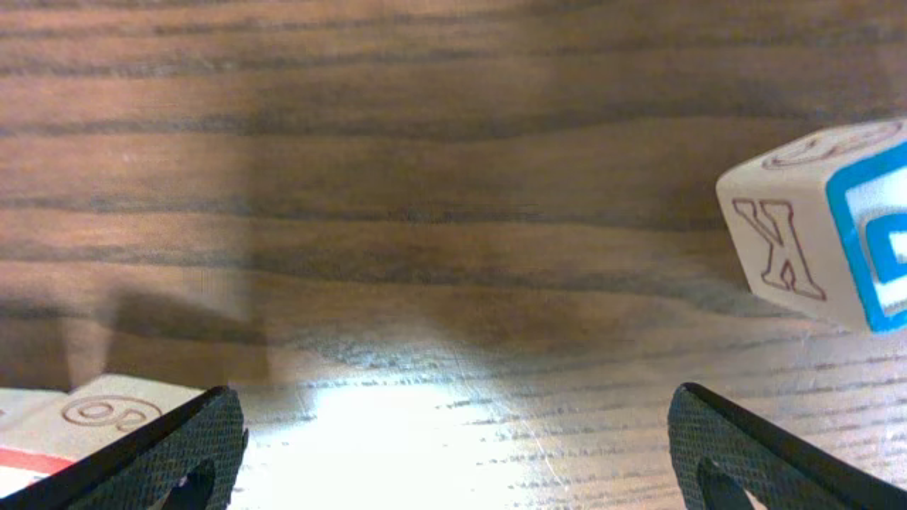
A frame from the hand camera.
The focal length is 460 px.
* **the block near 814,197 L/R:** right
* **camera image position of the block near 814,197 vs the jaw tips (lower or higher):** higher
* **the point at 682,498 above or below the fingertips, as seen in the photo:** below
